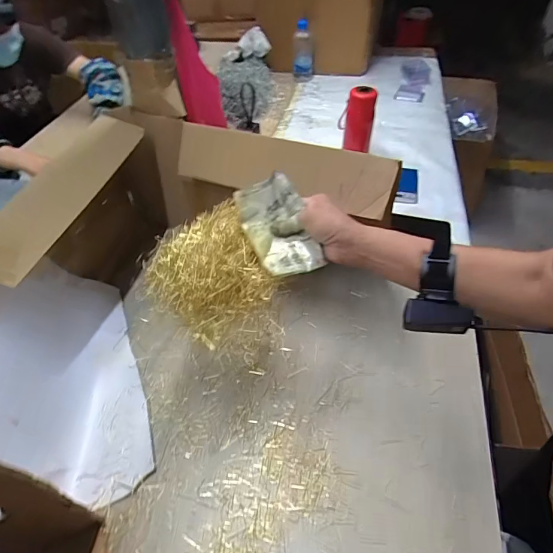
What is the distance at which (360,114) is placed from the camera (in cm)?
101.4

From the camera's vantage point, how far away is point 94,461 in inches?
21.87

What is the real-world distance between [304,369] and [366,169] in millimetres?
328

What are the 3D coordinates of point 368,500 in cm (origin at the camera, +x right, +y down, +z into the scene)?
(11.7, 28.7, 50.9)

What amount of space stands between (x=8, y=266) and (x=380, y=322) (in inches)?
22.50

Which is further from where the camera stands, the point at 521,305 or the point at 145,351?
the point at 145,351

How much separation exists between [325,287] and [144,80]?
48.7 cm

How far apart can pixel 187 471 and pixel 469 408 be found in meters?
0.411

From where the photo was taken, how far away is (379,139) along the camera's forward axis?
1.191m

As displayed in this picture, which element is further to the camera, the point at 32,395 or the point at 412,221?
the point at 412,221

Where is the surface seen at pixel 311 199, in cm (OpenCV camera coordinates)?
(4.6, -10.0, 50.9)

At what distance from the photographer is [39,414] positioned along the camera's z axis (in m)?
0.551

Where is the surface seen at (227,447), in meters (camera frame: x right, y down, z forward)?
(-0.069, 0.242, 0.557)

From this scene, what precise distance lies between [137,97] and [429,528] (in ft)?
2.580

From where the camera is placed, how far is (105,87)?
123.6cm

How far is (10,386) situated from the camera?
541 mm

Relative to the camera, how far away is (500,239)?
1.938 metres

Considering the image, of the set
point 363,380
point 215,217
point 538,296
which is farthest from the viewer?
point 363,380

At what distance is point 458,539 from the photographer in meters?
0.477

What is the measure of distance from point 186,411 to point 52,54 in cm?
121.1

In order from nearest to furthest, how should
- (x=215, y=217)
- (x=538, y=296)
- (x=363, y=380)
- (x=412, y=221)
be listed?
1. (x=538, y=296)
2. (x=215, y=217)
3. (x=363, y=380)
4. (x=412, y=221)

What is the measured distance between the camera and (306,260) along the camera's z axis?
0.489 meters

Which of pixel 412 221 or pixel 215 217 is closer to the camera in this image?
pixel 215 217
